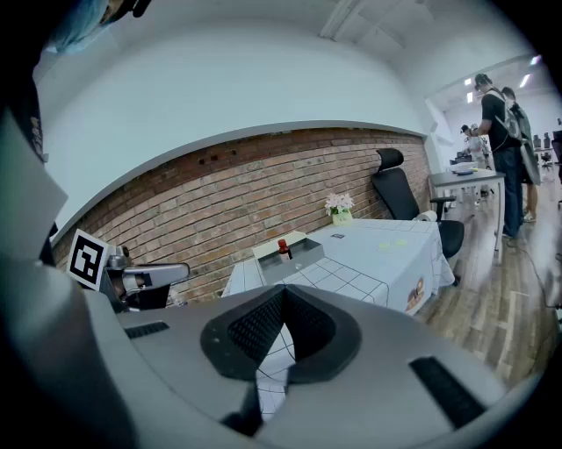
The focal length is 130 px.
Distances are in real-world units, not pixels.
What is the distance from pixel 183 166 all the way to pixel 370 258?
100.8 centimetres

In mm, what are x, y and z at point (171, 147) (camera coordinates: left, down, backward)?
(554, -370, -494)

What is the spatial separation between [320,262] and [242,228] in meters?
0.478

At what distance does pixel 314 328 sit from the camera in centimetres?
6.8

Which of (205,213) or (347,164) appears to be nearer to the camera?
(205,213)

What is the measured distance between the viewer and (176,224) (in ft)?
2.111

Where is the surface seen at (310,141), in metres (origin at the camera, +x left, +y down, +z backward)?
(-0.194, -0.568, -0.844)

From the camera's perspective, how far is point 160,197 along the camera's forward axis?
1.998ft

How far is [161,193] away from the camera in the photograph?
0.609 meters

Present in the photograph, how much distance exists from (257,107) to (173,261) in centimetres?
101.6

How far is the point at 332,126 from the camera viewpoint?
0.840 m

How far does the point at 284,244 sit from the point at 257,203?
1.175ft

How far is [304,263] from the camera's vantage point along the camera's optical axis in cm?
46.2

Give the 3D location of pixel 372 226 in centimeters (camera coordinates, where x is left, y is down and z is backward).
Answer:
(-45.1, 2.4, -59.3)

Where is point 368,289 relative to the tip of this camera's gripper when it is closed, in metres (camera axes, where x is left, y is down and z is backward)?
(-0.207, 0.106, -0.153)

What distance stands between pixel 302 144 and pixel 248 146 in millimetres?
367

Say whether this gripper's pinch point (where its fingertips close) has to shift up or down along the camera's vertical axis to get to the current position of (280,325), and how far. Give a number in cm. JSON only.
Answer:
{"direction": "down", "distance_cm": 3.5}

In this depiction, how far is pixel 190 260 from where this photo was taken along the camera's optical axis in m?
0.671

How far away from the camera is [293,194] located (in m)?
0.825

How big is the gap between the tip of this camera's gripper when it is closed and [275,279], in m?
0.358

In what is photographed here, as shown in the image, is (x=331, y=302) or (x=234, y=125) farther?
(x=234, y=125)

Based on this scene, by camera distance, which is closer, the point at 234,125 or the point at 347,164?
the point at 234,125

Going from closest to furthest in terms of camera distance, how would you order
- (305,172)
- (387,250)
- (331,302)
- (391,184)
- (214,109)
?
(331,302), (387,250), (214,109), (305,172), (391,184)

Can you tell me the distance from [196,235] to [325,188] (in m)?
0.875

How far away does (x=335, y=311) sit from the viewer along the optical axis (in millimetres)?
64

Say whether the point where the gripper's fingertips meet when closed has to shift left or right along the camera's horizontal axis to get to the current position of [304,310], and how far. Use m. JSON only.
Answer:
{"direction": "right", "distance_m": 0.021}

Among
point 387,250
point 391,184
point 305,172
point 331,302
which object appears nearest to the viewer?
point 331,302
